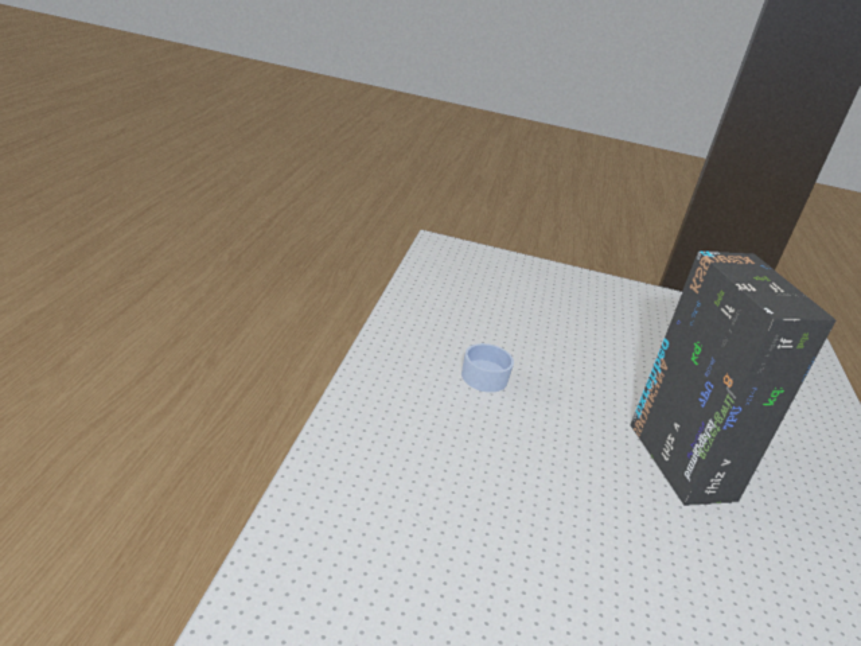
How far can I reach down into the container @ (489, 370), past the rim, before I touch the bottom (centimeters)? 2.0 cm
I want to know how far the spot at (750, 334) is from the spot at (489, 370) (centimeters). 26.4 cm
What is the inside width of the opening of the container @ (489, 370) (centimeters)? 4.8 cm
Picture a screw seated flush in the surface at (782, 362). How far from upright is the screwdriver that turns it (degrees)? 90°
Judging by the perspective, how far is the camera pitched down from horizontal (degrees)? 31°
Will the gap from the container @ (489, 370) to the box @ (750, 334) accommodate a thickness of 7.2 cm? yes
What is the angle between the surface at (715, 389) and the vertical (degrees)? 0°
